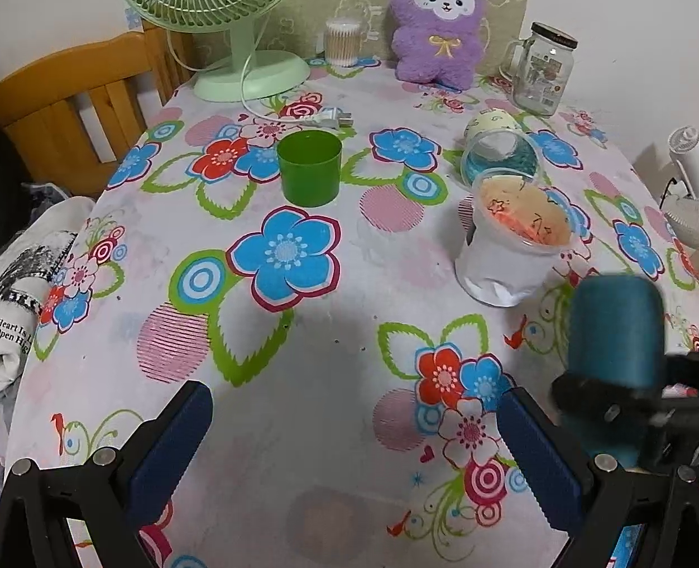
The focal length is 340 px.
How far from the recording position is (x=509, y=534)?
14.6cm

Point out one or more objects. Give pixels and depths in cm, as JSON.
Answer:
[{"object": "flowered tablecloth", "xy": [293, 343], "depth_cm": 21.3}, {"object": "green cup", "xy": [309, 167], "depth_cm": 24.5}]

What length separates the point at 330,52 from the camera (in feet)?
1.482

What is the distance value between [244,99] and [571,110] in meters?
0.551

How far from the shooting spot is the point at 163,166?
31.3 centimetres

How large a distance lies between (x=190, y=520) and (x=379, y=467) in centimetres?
11.6

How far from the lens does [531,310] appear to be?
0.233 meters

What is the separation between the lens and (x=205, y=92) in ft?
1.294

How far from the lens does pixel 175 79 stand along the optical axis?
456mm

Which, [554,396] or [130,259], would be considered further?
[130,259]

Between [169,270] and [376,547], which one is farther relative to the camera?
[169,270]

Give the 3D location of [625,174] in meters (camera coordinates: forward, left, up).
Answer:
(0.365, -0.407, 0.162)

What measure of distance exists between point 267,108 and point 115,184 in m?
0.204

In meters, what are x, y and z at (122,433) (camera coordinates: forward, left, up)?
(0.169, 0.145, -0.095)

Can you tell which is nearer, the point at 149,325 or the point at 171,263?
the point at 149,325

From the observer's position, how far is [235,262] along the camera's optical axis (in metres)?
0.246

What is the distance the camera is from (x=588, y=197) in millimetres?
318

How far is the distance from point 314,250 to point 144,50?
51.0 centimetres
